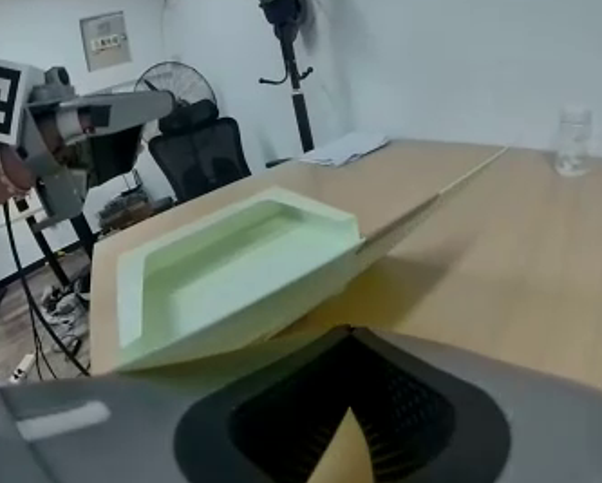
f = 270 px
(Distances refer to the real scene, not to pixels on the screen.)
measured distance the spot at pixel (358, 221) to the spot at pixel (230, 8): 173.2 centimeters.
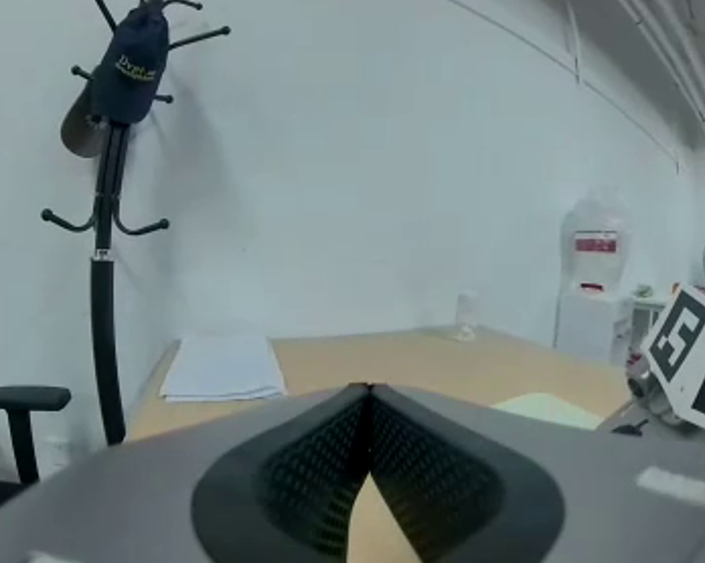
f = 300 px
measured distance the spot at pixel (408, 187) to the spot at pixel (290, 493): 96.0 centimeters.
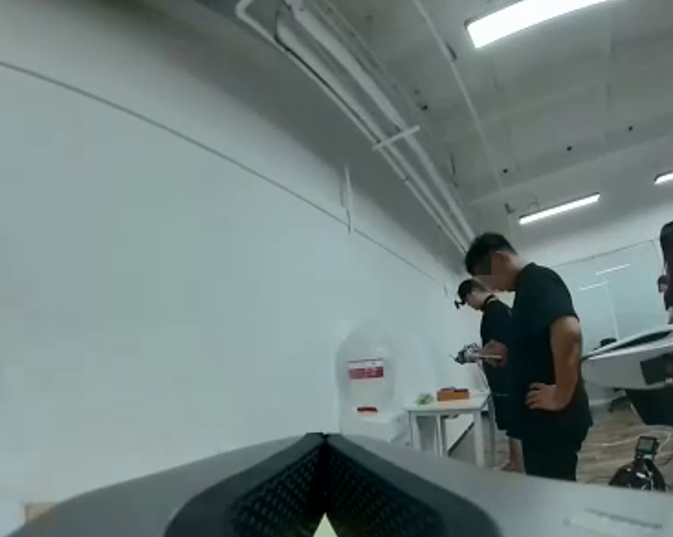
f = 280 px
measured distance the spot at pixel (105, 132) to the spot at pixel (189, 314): 75.0 centimeters.
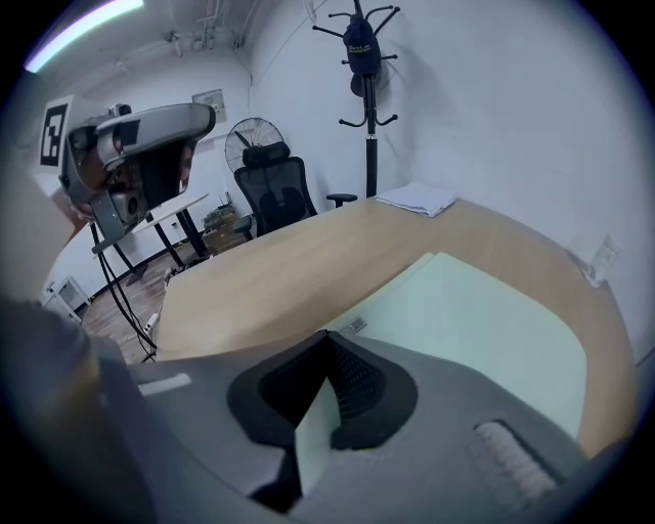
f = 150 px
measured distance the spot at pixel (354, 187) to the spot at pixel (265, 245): 88.0 centimeters.
